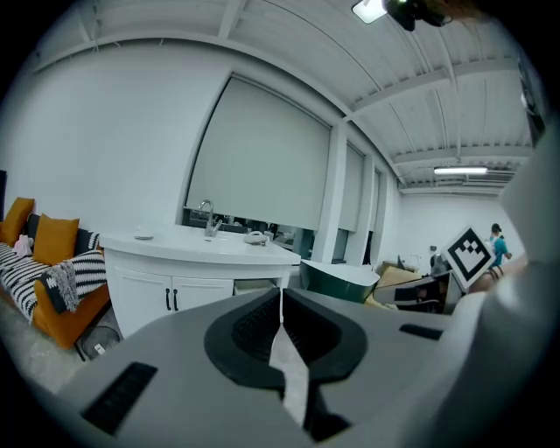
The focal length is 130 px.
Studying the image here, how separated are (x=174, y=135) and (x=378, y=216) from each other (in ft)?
12.302

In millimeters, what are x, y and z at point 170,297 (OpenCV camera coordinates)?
(-523, 353, 472)

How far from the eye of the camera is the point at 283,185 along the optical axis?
148.6 cm

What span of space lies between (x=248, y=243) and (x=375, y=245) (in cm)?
296.0

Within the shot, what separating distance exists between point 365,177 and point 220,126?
260.9 cm

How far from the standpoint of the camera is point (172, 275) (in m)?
0.485

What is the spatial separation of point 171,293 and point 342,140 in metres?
2.533

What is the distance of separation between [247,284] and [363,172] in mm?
2840

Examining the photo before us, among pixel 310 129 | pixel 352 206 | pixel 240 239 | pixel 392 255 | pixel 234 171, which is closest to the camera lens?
pixel 240 239

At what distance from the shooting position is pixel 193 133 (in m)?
0.843

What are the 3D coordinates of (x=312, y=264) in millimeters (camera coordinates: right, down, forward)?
(358, 447, 1387)

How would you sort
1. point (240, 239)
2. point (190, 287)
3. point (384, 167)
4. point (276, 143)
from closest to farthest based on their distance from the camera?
point (190, 287) < point (240, 239) < point (276, 143) < point (384, 167)

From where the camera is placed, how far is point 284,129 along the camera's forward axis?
143.3 centimetres

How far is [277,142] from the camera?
55.34 inches

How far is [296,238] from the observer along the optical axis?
6.897 feet

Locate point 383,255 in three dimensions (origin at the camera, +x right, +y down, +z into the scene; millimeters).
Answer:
(2520, 760, 2693)

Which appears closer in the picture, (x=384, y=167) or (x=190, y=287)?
(x=190, y=287)

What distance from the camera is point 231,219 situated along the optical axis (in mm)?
1346

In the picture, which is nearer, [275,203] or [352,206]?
[275,203]

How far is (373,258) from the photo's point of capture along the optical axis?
8.588 ft

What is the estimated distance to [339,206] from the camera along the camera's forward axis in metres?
1.730

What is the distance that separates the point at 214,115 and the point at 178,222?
1.118 meters

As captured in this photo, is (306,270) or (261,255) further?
(306,270)
